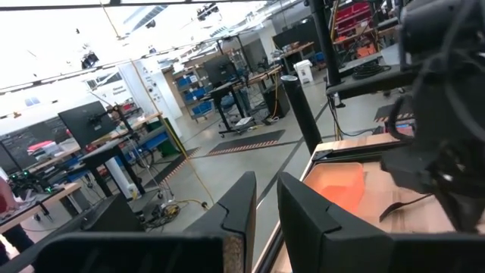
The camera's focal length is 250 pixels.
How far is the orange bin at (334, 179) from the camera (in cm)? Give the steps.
Physical span ≈ 13.5 cm
Opposite edges: (316, 165), (363, 193)
Apparent span = √((363 - 316)² + (193 - 165)²) = 55 px
Depth = focal length · physical span / apparent span = 250 · 13.5 / 55 = 61.4 cm
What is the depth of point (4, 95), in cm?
385.9
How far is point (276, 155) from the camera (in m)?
3.181
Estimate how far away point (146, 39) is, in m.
5.400
